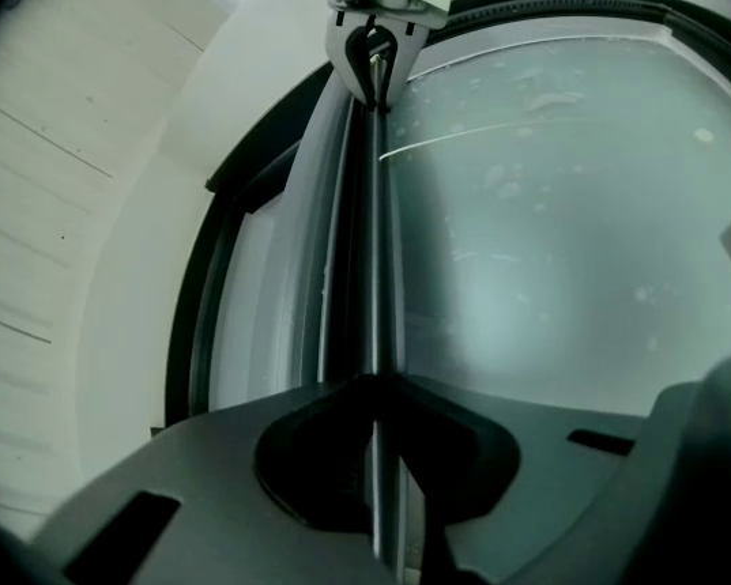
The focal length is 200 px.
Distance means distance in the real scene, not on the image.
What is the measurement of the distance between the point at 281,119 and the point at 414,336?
626 millimetres

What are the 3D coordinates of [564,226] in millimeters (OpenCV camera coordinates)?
(161, -52, 119)

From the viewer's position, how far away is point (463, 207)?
6.90 inches

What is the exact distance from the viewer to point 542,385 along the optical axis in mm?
108

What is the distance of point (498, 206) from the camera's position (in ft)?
0.509

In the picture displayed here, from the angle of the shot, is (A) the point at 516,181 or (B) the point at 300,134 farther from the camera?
(B) the point at 300,134

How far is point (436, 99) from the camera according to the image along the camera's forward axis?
236mm

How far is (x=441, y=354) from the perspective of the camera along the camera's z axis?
0.156 metres

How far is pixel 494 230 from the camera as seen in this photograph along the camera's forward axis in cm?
15.4

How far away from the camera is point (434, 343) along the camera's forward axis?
0.162 m

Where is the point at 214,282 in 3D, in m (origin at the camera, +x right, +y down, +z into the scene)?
(-0.526, -0.030, 0.634)

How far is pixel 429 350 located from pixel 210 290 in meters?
0.747

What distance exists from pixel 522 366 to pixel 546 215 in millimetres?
126

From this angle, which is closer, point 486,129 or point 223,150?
point 486,129

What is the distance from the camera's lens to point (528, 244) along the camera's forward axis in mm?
135

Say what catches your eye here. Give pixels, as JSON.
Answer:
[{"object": "bar", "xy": [376, 248]}]

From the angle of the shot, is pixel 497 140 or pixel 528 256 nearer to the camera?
pixel 528 256

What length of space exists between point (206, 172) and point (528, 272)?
39.92 inches
